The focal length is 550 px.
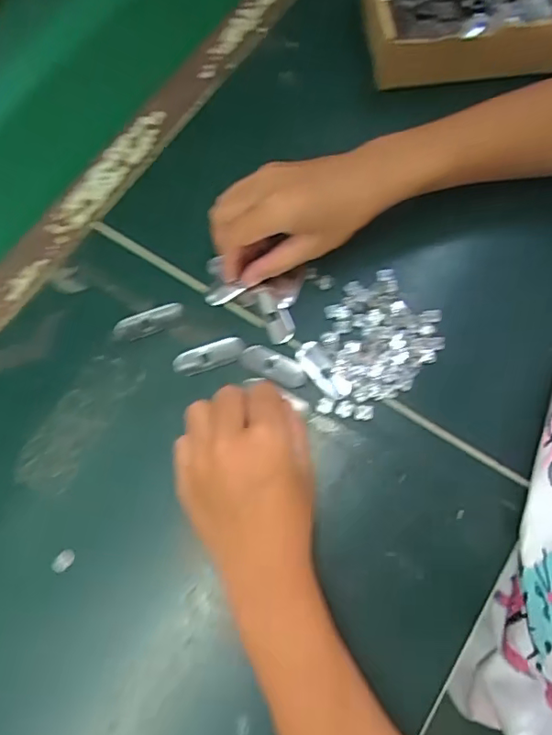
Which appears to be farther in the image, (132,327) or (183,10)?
(183,10)

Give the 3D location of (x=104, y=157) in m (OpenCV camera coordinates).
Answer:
(-0.148, -0.182, 0.476)

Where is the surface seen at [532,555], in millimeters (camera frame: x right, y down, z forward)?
(157, 115, 337)

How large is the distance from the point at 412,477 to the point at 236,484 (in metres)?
0.13

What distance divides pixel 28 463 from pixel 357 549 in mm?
235

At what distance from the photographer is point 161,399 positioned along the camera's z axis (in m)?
0.41

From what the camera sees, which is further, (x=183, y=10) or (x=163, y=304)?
(x=183, y=10)

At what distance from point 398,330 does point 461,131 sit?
15.2 centimetres

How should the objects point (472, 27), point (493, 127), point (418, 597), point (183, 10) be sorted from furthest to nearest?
point (183, 10) > point (472, 27) > point (493, 127) > point (418, 597)

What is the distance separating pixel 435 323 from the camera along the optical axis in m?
0.42

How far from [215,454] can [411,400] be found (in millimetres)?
157

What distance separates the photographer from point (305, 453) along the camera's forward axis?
35.0cm

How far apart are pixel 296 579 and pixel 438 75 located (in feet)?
1.45

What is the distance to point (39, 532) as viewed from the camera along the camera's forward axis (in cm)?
40.0

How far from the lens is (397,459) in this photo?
15.07 inches

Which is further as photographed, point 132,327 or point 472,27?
point 472,27

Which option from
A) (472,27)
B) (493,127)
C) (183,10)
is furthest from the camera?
(183,10)

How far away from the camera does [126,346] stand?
41.6cm

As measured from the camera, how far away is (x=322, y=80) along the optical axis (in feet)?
1.73

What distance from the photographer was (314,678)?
0.989 ft

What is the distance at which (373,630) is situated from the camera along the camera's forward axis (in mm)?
357

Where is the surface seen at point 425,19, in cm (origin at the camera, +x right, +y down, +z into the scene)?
(13.9, -32.2, 50.9)

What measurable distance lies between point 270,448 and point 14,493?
0.681 feet
